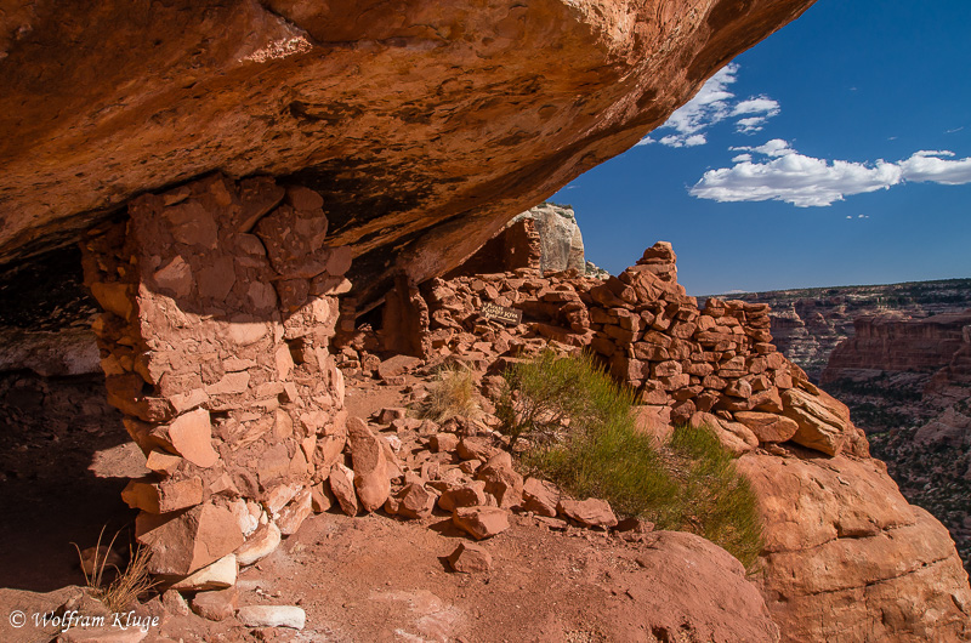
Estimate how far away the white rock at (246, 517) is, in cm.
297.9
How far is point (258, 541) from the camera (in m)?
3.01
